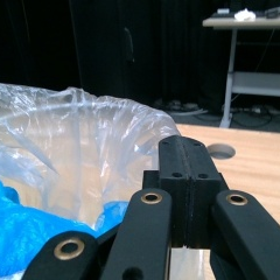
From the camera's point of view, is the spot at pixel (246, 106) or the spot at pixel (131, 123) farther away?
spot at pixel (246, 106)

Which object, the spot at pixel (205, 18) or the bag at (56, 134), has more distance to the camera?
spot at pixel (205, 18)

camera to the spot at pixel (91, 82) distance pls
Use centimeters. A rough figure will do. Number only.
150

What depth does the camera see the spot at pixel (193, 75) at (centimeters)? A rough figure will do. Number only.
201

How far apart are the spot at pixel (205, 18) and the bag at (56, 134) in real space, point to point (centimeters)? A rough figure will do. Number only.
186

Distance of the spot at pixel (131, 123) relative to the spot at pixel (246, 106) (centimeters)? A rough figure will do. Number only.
197

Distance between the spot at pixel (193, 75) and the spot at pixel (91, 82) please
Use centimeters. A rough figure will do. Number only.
89

